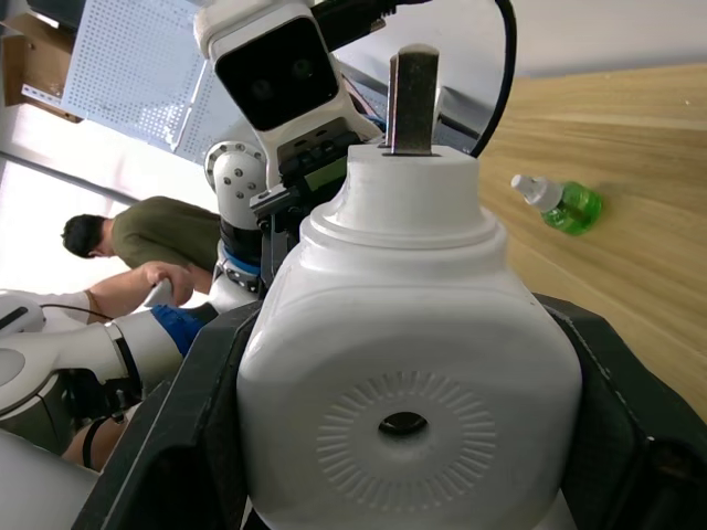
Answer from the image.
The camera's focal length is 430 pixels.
Input: Is the white cap's width bigger than 0.01 meters? (yes/no)
Output: yes
Input: How far is the white cap from me, looking through this camera, in meters? Number only.
Output: 0.37
Input: How long is the white cap, in meters? Number only.
Output: 0.04
